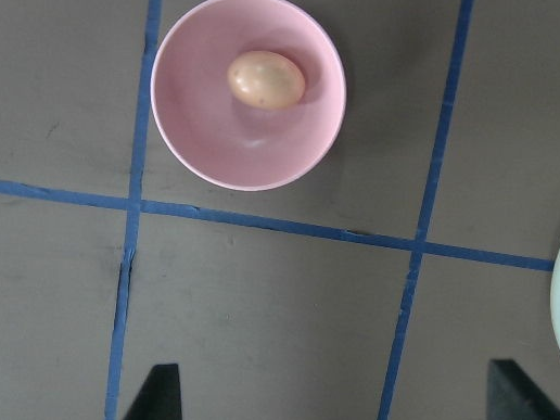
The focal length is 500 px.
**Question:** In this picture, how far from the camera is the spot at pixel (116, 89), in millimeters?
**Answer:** 398 millimeters

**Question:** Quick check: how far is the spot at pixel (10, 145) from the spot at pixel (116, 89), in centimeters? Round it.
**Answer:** 10 centimeters

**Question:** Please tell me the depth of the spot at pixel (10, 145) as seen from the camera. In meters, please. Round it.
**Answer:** 0.41 meters

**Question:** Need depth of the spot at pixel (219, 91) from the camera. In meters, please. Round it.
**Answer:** 0.39 meters

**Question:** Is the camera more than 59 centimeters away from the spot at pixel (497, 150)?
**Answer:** nope

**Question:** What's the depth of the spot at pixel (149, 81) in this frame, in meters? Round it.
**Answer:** 0.40 meters

